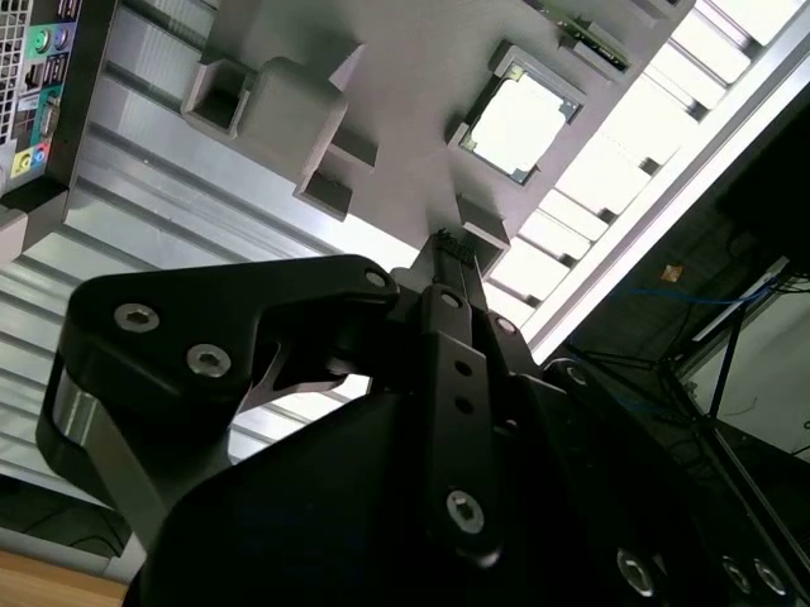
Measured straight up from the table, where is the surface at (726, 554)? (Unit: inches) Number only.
10.4
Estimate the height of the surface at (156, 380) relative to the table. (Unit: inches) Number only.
10.0
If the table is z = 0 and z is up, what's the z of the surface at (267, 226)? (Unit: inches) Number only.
0.0
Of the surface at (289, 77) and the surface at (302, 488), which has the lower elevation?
surface at (289, 77)
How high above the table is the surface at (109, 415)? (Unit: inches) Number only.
10.0
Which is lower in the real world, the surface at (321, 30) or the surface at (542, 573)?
surface at (321, 30)
